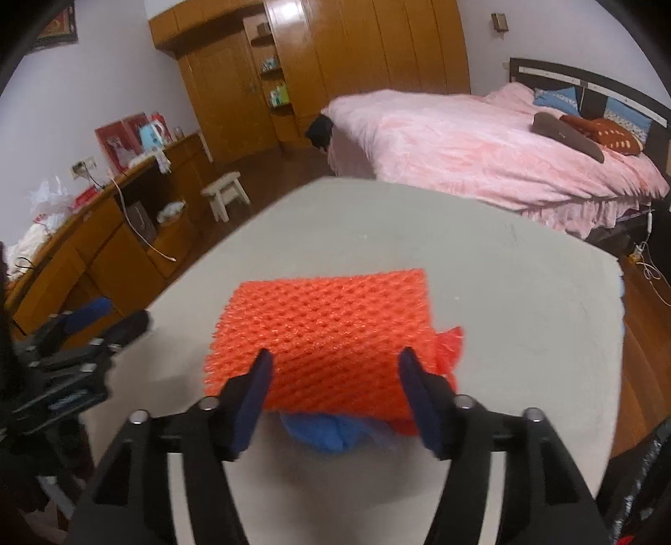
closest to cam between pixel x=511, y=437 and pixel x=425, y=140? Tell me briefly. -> The nearer one is pixel x=511, y=437.
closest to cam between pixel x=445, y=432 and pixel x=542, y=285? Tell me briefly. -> The nearer one is pixel x=445, y=432.
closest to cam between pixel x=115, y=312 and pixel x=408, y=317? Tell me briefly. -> The nearer one is pixel x=408, y=317.
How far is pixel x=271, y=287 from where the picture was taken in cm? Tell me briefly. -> Roughly 18.1 centimeters from the viewpoint.
